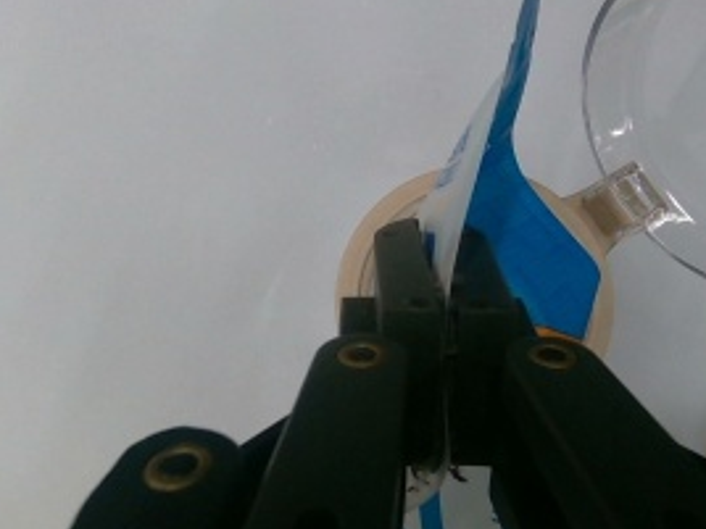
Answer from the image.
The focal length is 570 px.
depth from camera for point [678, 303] I'd estimate 250 mm.
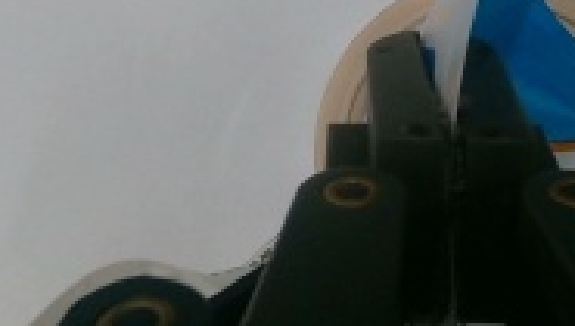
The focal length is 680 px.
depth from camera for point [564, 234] I'd estimate 68 mm.
